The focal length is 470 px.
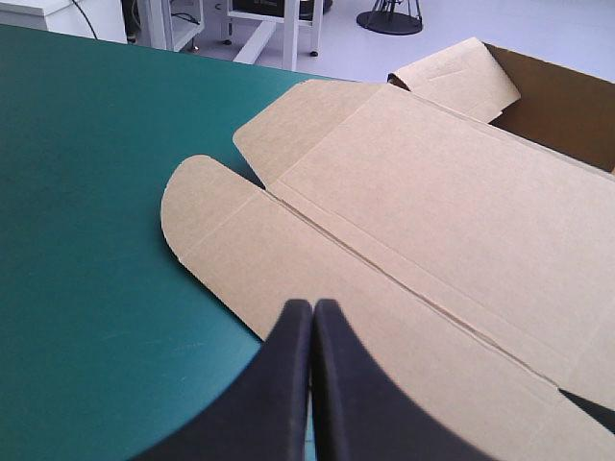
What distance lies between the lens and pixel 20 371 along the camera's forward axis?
1.041 ft

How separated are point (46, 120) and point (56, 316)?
307mm

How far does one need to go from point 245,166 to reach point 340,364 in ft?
1.48

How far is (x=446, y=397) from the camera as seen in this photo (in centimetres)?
32.4

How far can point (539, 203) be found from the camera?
1.328 feet

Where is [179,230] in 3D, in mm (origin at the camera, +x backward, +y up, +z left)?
(-424, -20, 113)

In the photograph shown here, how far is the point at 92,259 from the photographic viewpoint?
1.308 ft

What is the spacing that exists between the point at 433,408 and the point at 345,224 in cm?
15.9

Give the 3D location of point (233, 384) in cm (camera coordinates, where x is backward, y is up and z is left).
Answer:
(-8.0, -3.0, 1.2)

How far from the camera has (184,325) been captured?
354mm

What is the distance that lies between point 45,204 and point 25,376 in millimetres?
187

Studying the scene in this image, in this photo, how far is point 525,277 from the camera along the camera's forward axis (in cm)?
37.0

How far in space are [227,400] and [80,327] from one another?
12.46 inches

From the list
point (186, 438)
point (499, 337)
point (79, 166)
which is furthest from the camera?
point (79, 166)

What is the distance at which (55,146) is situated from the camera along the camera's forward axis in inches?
20.64

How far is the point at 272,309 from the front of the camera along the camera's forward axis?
36.8 centimetres

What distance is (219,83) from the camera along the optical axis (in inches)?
26.78

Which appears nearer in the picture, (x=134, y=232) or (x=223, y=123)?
(x=134, y=232)

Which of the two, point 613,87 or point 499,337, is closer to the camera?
point 499,337

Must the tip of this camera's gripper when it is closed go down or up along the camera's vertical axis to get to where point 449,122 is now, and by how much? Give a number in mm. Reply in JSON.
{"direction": "up", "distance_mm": 115}

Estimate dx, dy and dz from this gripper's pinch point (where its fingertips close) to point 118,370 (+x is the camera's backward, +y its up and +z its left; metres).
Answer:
(-0.201, -0.078, 0.128)

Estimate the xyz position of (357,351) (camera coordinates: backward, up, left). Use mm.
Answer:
(-92, -28, -10)

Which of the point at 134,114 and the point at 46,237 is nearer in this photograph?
the point at 46,237

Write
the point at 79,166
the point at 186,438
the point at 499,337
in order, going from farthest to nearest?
the point at 79,166 > the point at 499,337 > the point at 186,438

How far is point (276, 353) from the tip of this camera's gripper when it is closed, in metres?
0.03

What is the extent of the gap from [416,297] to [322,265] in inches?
3.07

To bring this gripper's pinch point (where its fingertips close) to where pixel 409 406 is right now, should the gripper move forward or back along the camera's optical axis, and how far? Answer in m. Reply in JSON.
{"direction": "back", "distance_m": 0.047}
